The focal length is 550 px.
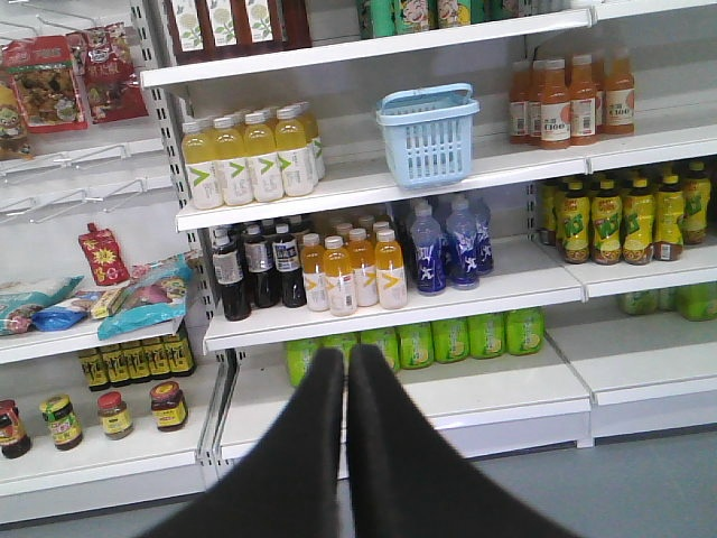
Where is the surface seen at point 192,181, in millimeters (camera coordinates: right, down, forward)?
(-324, -140, 1172)

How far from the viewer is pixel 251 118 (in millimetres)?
1136

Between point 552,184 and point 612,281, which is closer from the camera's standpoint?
point 612,281

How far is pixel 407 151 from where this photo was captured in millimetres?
1105

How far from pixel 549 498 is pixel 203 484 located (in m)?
0.806

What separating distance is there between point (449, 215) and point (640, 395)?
609 mm

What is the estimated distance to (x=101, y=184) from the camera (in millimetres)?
1472

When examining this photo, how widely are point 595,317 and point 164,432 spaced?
1.229 metres

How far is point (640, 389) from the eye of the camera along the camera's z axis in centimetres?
130.3

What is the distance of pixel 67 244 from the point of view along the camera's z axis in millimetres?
1533

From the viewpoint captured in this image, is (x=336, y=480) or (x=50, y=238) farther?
(x=50, y=238)

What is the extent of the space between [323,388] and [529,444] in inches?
56.14

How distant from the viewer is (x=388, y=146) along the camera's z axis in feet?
3.885

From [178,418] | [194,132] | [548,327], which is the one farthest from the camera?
[548,327]

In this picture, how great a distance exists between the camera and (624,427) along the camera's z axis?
4.449 ft

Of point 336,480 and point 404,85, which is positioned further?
point 404,85

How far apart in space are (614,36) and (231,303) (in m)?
1.188

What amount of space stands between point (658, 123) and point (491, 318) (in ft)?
2.103

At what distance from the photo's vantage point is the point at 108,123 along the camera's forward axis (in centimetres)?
142.2

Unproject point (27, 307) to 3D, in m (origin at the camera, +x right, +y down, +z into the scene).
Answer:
(-0.758, 0.144, 1.328)

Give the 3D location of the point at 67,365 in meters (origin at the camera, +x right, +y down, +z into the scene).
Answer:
(-0.828, 0.355, 1.662)

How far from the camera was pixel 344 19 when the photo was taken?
138.9cm

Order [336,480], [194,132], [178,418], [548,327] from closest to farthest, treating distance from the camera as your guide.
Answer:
[336,480] → [194,132] → [178,418] → [548,327]
